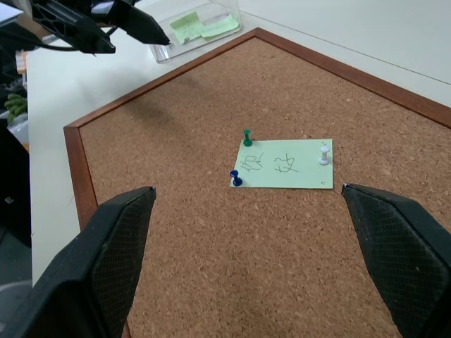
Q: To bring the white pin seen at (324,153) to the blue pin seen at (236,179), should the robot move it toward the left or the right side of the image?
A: left
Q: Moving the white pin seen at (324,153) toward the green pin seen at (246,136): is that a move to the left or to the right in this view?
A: left
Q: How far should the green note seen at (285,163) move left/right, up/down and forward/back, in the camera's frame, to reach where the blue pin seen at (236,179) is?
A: 39 millimeters to the left, 13 millimeters down and 4 millimeters back
